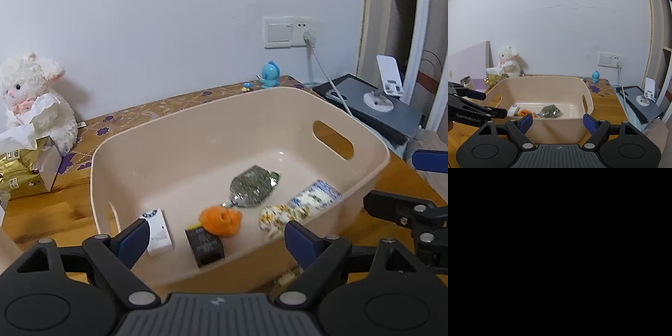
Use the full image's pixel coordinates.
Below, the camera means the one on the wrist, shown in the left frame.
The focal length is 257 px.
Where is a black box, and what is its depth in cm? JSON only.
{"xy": [206, 247], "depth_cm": 25.9}
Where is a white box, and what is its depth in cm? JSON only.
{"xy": [158, 237], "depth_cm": 29.3}
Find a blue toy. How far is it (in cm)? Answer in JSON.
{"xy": [269, 75], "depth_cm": 59.4}
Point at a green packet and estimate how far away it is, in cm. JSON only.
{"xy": [254, 187], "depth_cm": 33.0}
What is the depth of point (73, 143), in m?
0.485
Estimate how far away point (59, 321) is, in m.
0.044
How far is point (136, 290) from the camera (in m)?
0.062
